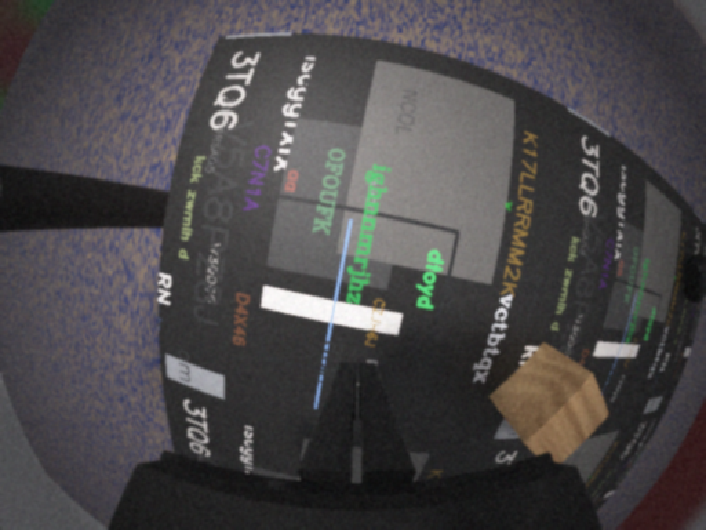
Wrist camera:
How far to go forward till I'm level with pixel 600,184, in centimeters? 6.0
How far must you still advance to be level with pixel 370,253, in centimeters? 4.6
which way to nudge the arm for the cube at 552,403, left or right right
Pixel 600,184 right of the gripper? yes
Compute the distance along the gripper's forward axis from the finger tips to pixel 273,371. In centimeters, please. 2.6
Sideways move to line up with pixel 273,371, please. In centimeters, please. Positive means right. -4.5
